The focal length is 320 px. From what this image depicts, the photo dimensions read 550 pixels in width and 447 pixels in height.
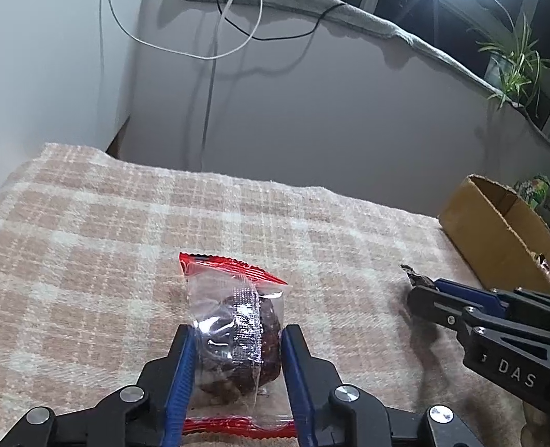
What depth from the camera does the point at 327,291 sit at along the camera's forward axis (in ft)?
0.608

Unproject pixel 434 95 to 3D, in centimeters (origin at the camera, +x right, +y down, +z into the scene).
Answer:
(36.5, -29.2, 61.7)

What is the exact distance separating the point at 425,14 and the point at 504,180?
0.548 metres

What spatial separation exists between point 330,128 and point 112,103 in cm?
42.9

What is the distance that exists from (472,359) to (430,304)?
0.057 m

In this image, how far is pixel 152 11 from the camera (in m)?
0.446

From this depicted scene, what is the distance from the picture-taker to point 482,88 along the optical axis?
605 mm

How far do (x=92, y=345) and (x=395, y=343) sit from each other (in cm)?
16.3

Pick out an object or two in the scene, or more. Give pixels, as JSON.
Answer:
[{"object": "clear-wrapped cake", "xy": [238, 337]}]

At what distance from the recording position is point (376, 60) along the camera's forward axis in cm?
56.0

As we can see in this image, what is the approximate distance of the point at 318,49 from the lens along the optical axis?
540mm

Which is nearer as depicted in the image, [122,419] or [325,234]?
[122,419]

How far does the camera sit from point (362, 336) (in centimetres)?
16.8

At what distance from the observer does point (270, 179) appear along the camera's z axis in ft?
2.337

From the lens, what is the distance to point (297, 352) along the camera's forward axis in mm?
98

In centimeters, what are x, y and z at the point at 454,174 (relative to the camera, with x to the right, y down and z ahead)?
(49.1, -14.2, 76.4)

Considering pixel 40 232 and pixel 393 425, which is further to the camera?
pixel 40 232

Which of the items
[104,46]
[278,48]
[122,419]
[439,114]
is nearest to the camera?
[122,419]
